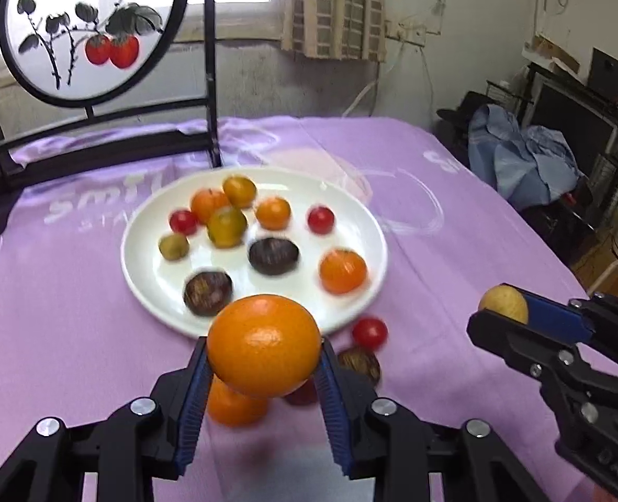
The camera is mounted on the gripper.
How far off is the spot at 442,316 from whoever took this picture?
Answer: about 0.295m
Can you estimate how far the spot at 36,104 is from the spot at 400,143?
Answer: about 1.082m
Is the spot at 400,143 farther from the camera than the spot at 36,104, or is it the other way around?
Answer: the spot at 36,104
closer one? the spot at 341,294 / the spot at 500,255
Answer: the spot at 341,294
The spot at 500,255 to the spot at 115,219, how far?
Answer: about 0.485m
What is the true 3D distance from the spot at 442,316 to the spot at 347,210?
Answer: about 0.157m
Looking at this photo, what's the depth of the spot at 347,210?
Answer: about 0.365m
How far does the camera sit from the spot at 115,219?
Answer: about 0.327m
